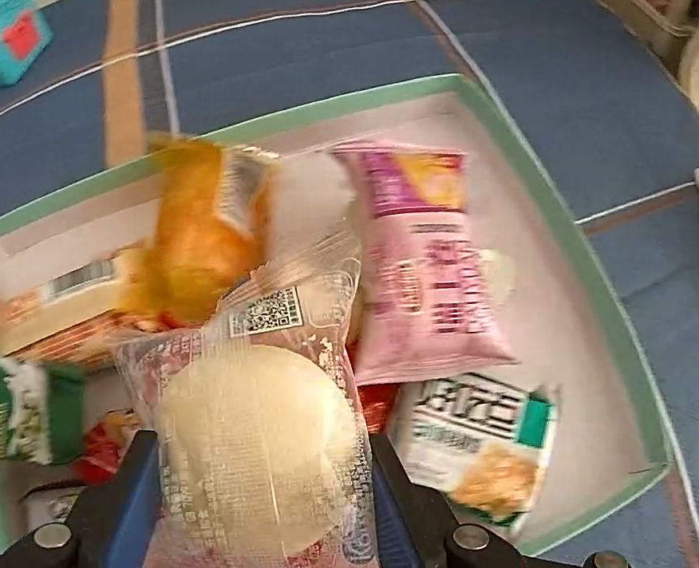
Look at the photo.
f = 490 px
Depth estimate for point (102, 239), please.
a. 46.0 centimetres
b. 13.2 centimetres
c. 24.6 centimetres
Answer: c.
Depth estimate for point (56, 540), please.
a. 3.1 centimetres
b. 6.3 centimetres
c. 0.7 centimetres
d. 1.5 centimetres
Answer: b.
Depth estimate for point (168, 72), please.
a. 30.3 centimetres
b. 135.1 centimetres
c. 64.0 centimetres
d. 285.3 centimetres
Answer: a.
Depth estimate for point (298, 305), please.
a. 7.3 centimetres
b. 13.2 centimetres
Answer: b.
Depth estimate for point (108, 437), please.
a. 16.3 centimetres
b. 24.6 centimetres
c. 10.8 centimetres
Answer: a.
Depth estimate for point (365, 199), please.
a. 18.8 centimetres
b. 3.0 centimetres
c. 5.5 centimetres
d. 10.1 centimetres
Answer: a.
